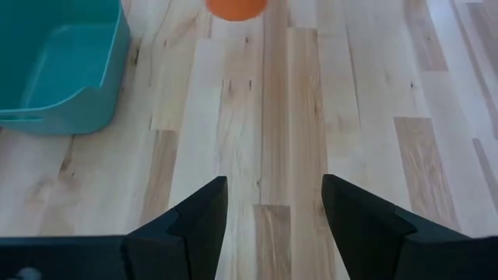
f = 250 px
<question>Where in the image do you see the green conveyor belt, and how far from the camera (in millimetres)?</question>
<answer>not found</answer>
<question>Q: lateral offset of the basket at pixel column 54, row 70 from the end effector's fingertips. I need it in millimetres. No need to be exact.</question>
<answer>left 279 mm</answer>
